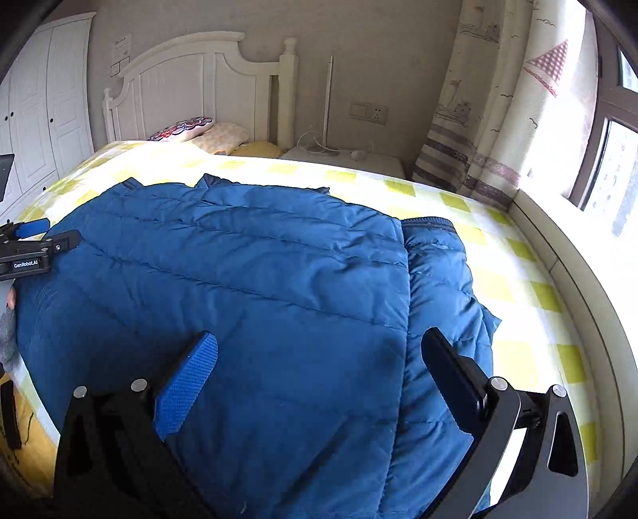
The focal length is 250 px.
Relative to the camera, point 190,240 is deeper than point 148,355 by 5.5 cm.
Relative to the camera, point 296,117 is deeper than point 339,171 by 57.8 cm.
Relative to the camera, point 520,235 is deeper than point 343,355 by 24.5 cm.
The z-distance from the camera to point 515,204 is 40.6 cm.
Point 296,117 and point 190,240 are 112.4 cm apart.
